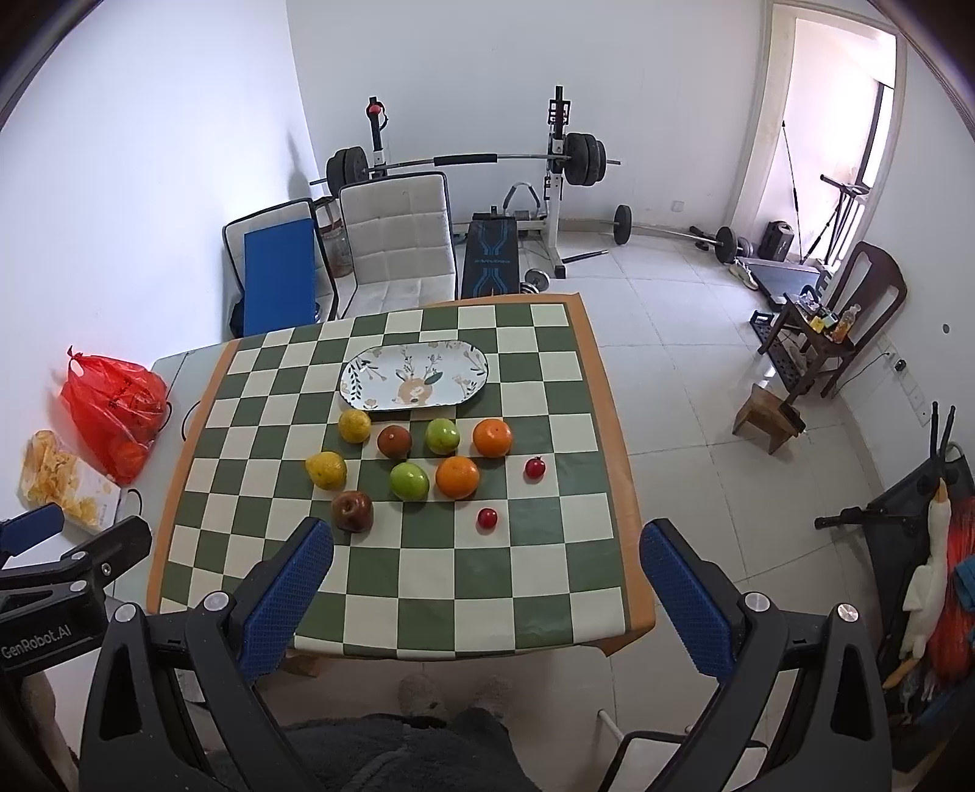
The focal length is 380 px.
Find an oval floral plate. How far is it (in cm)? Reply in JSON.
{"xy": [431, 372], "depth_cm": 70.3}
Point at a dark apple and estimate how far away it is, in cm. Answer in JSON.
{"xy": [350, 507], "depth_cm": 50.2}
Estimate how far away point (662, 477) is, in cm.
134.1
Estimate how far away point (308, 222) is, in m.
1.12
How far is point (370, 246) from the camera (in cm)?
129.1
